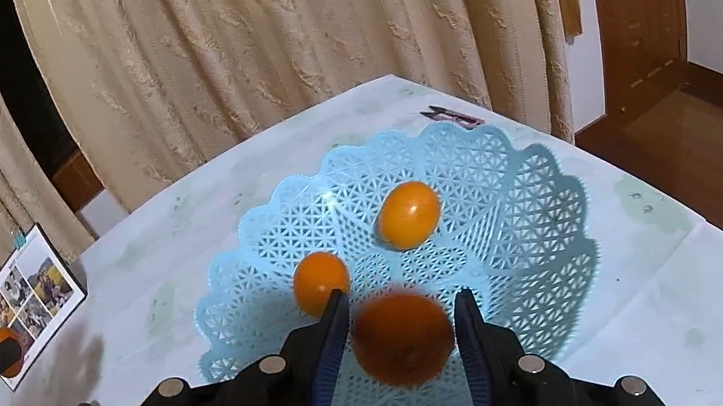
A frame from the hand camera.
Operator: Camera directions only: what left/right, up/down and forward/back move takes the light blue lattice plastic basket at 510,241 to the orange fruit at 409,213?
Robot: 57 millimeters to the left / 16 millimeters up / 19 millimeters forward
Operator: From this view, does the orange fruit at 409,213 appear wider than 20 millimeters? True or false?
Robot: true
